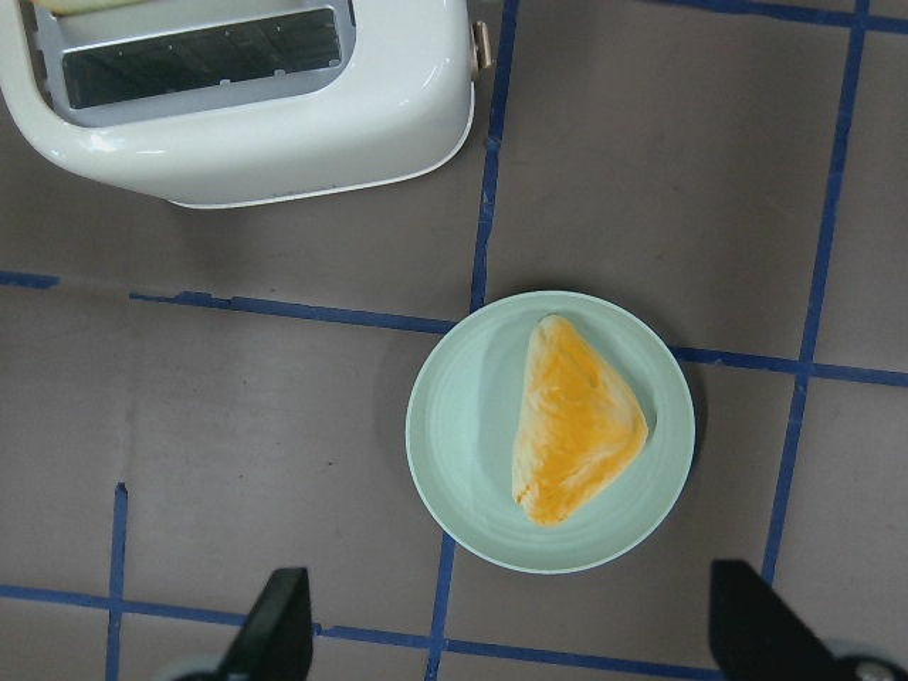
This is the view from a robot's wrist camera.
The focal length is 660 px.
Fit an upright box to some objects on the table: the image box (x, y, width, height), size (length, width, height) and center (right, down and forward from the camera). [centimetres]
light green plate: [406, 291, 289, 282]; [19.7, 19.6, 1.7]; [6.7, 6.6, 46.6] cm

